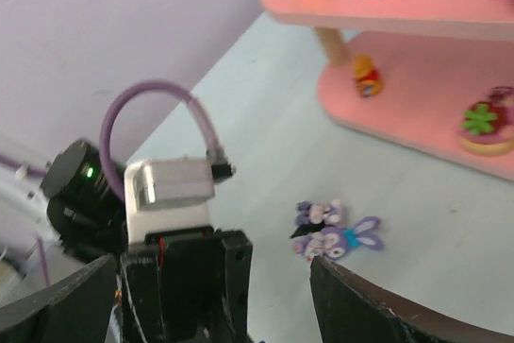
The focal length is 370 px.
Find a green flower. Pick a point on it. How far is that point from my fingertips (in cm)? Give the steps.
Where the fingertips would meet: pixel (213, 260), depth ≈ 14.9 cm
Green flower: pixel (479, 118), depth ≈ 31.2 cm
Forward = object depth - fingertip depth = 31.2 - 14.9 = 16.3 cm
Right of the fingertips ≈ 22.6 cm
Down from the fingertips ≈ -10.2 cm
Distance = √(forward² + right² + down²) = √(16.3² + 22.6² + (-10.2)²) = 29.7 cm
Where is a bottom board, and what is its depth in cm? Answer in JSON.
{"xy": [435, 77], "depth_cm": 41.6}
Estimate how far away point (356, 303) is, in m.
0.100
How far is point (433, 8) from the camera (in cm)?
25.2
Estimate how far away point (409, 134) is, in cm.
40.4
